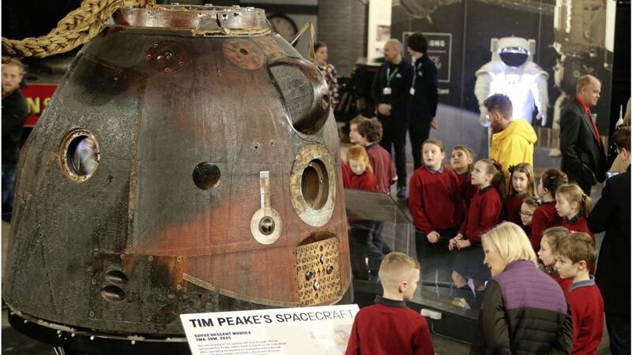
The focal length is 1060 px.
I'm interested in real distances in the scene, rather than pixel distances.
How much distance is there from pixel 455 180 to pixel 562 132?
1.58 meters

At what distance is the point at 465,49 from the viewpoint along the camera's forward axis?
13586mm

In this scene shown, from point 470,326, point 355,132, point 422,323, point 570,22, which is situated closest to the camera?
point 422,323

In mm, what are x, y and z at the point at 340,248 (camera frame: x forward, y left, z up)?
(6688, -157, -445)

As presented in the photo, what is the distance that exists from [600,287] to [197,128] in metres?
2.91

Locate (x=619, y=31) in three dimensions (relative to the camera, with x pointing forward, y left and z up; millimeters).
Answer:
(15234, -4357, 2102)

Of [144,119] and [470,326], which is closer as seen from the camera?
[144,119]

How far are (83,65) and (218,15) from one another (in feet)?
2.86

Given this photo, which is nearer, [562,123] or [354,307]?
[354,307]

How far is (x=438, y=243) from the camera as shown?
8.30 metres

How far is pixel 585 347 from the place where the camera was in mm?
6023

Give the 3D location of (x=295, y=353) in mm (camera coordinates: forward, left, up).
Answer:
(5262, 104, -875)

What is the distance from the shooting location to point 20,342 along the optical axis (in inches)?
330

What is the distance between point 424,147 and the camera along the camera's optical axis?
873 cm

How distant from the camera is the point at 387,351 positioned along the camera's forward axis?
17.0 ft

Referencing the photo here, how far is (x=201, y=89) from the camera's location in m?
6.13

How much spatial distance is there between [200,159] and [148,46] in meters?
0.79

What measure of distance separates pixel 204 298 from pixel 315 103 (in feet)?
4.30

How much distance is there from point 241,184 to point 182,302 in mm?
750

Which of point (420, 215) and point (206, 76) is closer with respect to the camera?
point (206, 76)

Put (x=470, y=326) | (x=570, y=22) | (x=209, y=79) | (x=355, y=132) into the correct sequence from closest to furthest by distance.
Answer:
1. (x=209, y=79)
2. (x=470, y=326)
3. (x=355, y=132)
4. (x=570, y=22)

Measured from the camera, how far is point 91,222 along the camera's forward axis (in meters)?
6.03

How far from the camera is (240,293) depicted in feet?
20.1
